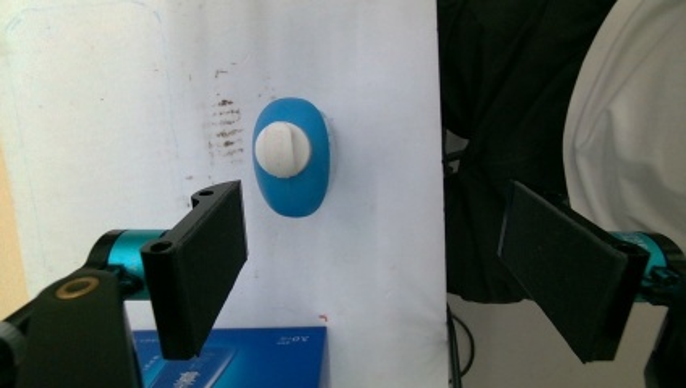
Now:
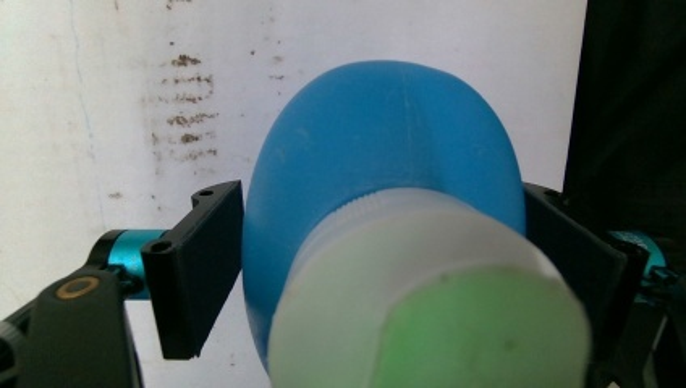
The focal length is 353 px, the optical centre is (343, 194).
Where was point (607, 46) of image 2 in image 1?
[471, 73]
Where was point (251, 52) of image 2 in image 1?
[259, 95]
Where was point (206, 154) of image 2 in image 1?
[237, 151]
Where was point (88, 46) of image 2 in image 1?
[176, 99]
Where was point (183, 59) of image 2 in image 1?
[224, 101]
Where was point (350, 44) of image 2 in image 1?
[310, 87]
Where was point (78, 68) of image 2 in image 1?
[171, 111]
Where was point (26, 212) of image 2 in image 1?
[143, 190]
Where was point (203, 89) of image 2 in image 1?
[234, 117]
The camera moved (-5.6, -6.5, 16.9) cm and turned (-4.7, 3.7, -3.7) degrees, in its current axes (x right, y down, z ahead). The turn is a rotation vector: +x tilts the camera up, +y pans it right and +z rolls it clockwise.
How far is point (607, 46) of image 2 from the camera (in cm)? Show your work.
Match in image 1: (471, 73)
Lens distortion: small
With the camera's turn undone = (471, 73) rotated by (4.7, -3.7, 3.7) degrees = (458, 51)
Parallax in x = 458 - 607 = -149 px
Pixels from centre = 458 - 343 = 115 px
Depth = (focal length * move right - pixels from centre * move ahead) / parallax = (353 * (-5.6) - 115 * 16.9) / (-149) = (-1976.8 - 1943.5) / (-149) = -3920.3 / (-149) = 26.3 cm
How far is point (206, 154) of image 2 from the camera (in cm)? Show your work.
Match in image 1: (237, 151)
Lens distortion: small
With the camera's turn undone = (237, 151) rotated by (4.7, -3.7, 3.7) degrees = (214, 112)
Parallax in y = 112 - 154 = -42 px
Pixels from centre = 112 - 194 = -82 px
Depth = (focal length * move down - pixels from centre * move ahead) / parallax = (353 * (-6.5) - (-82) * 16.9) / (-42) = (-2294.5 - (-1385.8)) / (-42) = -908.7 / (-42) = 21.6 cm
